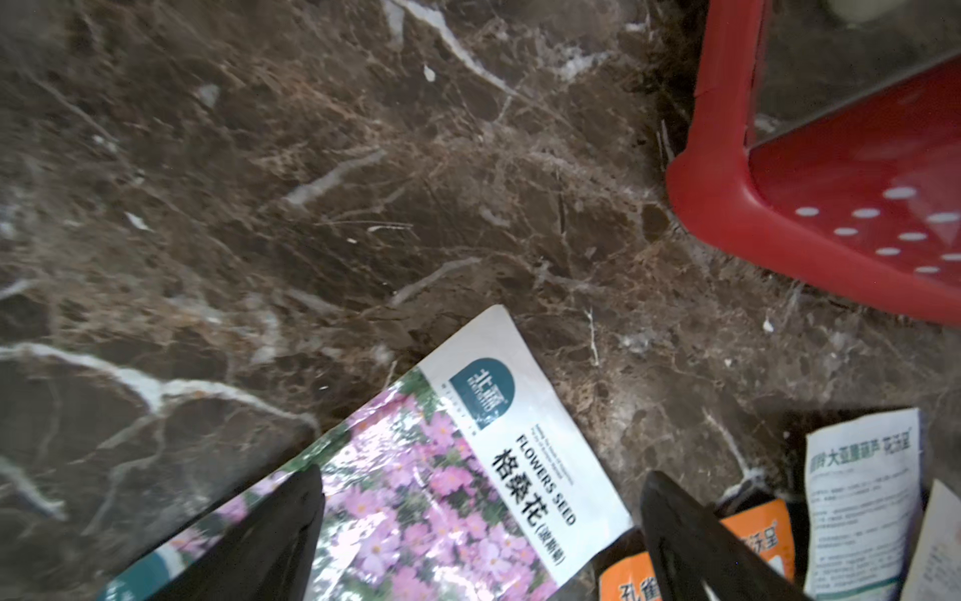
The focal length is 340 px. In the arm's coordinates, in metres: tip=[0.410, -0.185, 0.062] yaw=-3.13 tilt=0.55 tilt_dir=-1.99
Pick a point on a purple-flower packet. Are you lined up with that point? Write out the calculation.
Purple-flower packet: pixel (442, 469)
Where the gripper would land: (450, 435)
Offset right in the picture ~ -0.003 m
Offset up in the picture ~ -0.013 m
Picture right, in the arm's axes = (cos(yaw), sin(yaw)) = (cos(-3.13), sin(-3.13)) = (-1.000, -0.012)
Picture up, in the arm's axes = (-sin(yaw), cos(yaw)) = (0.012, -1.000)
Move = offset right * picture right + offset up * picture up = -0.003 * (-1.000, -0.012) + (-0.013) * (0.012, -1.000) = (0.003, 0.013) m
New position = tip + move = (0.410, -0.185) + (0.003, 0.013) = (0.413, -0.172) m
Distance to move = sqrt(0.003**2 + 0.013**2) = 0.013 m
Lined up (within 0.02 m)? 0.013 < 0.02, so yes
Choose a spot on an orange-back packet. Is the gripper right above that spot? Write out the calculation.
Orange-back packet: pixel (764, 520)
Where the gripper would land: (450, 435)
Offset right in the picture ~ 0.159 m
Offset up in the picture ~ -0.053 m
Picture right, in the arm's axes = (cos(yaw), sin(yaw)) = (cos(-3.13), sin(-3.13)) = (-1.000, -0.012)
Picture up, in the arm's axes = (-sin(yaw), cos(yaw)) = (0.012, -1.000)
Move = offset right * picture right + offset up * picture up = 0.159 * (-1.000, -0.012) + (-0.053) * (0.012, -1.000) = (-0.160, 0.051) m
New position = tip + move = (0.410, -0.185) + (-0.160, 0.051) = (0.250, -0.134) m
Distance to move = sqrt((-0.160)**2 + 0.051**2) = 0.168 m
Lined up (within 0.02 m)? 0.168 >= 0.02, so no
